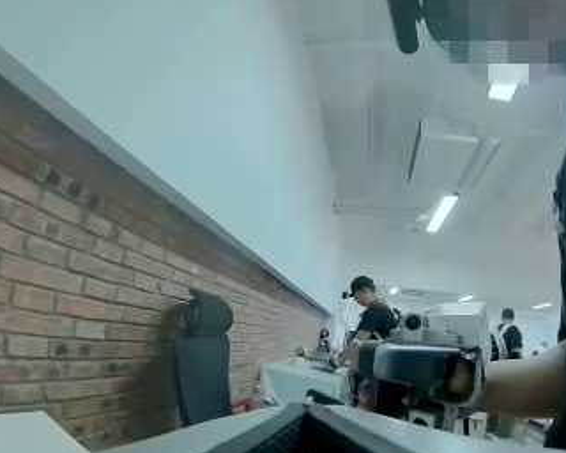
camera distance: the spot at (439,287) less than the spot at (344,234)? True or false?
true
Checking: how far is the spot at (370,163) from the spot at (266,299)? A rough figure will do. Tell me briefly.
About 2.3 meters.
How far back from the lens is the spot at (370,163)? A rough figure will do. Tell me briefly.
3.4 meters.
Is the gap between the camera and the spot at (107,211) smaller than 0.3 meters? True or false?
false
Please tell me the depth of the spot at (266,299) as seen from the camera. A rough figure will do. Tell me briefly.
About 2.0 meters.
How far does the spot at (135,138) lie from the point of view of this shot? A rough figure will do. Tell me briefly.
Maybe 0.7 meters.
